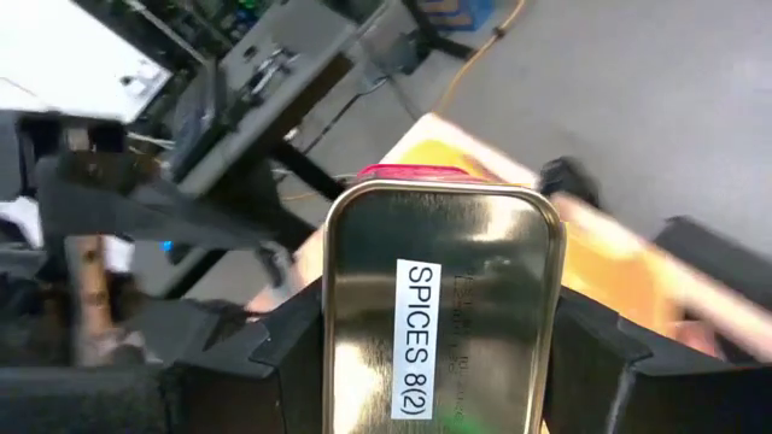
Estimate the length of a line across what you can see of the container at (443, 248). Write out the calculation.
Real size ≈ 4.7 cm
Opposite edges: (323, 306), (555, 306)
Apparent size = 555 - 323 = 232 px
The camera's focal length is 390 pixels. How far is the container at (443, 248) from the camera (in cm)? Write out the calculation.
Distance = focal length · real size / apparent size = 390 · 4.7 / 232 = 7.9 cm
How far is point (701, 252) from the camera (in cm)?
59.5
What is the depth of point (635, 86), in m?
1.362
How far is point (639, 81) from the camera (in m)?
1.357
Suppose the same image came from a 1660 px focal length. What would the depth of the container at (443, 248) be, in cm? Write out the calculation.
Distance = focal length · real size / apparent size = 1660 · 4.7 / 232 = 33.6 cm
